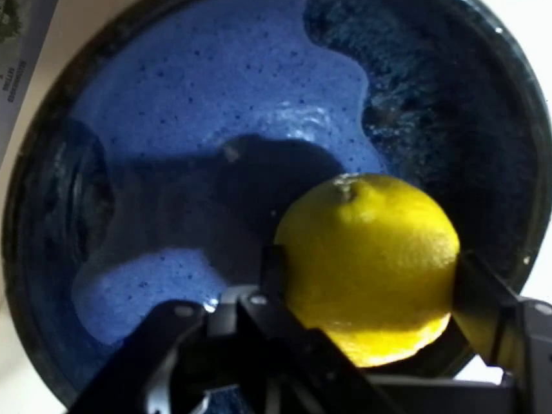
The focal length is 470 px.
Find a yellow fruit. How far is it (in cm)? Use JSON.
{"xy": [370, 225], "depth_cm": 15.2}
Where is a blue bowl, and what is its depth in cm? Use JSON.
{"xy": [179, 83], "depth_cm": 16.0}
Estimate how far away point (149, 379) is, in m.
0.090
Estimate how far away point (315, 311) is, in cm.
15.1
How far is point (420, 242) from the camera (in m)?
0.153
